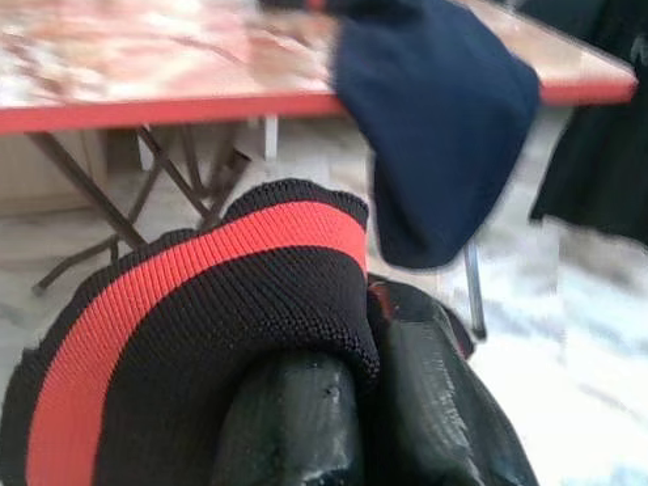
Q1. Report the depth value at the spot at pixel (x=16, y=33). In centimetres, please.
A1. The depth is 45.2 cm.

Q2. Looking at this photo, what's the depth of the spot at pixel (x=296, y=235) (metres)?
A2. It's about 0.077 m away.

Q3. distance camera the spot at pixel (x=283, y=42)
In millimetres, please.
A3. It's about 458 mm away.

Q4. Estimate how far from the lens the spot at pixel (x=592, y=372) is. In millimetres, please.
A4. Somewhere near 1158 mm.

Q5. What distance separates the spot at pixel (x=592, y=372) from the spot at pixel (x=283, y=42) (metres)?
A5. About 1.026 m.

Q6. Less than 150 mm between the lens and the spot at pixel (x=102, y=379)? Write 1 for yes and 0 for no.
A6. 1

